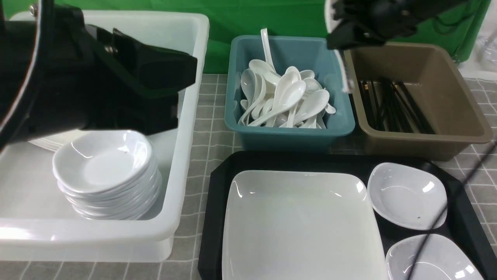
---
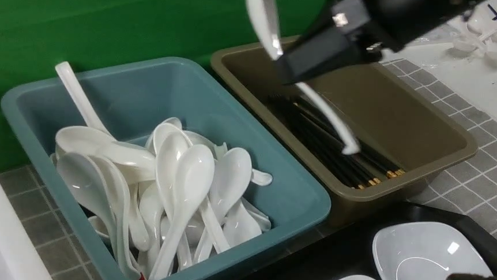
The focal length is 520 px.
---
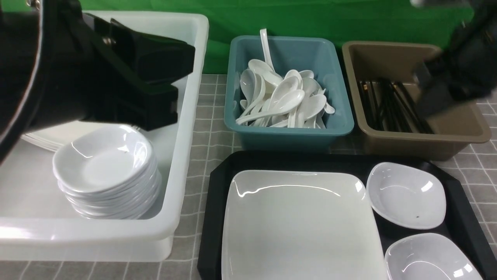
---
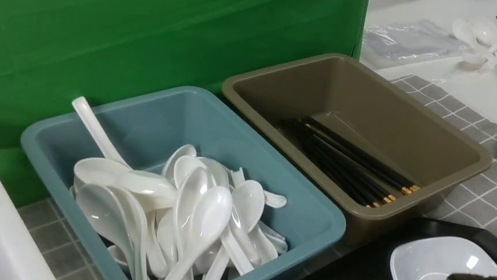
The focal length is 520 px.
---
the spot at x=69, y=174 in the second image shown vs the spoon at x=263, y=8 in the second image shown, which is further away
The spot at x=69, y=174 in the second image shown

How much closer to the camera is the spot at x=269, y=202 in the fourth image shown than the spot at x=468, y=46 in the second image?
17.5 inches

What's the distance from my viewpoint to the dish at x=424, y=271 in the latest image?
Approx. 21.7 inches

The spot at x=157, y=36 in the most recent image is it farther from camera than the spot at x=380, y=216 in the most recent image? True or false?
True

